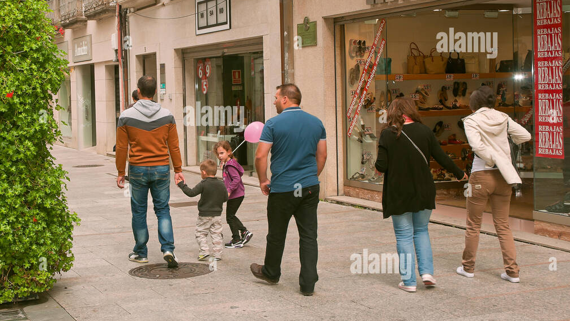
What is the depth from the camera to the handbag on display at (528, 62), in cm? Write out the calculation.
Edge pixels: (528, 49), (527, 71)
Actual size parallel to the image plane ≈ 30.9 cm
Apparent size = √((528 − 527)² + (71 − 49)²) = 22 px
Focal length ≈ 730 px
Distance = focal length × actual size ÷ apparent size = 730 × 30.9 ÷ 22 = 1025.3 cm
